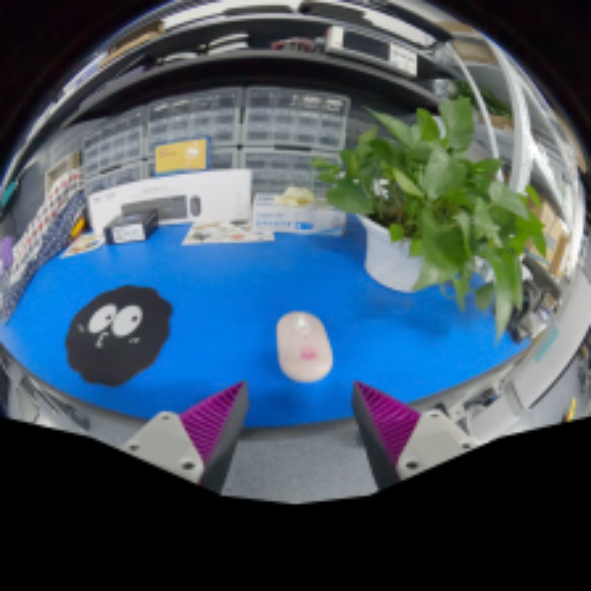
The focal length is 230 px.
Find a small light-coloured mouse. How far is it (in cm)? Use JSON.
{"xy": [304, 349], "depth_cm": 23.7}
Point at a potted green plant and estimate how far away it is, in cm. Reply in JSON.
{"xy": [431, 215], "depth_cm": 20.5}
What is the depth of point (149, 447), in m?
0.063
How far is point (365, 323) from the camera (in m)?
0.324
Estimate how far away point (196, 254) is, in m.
0.435
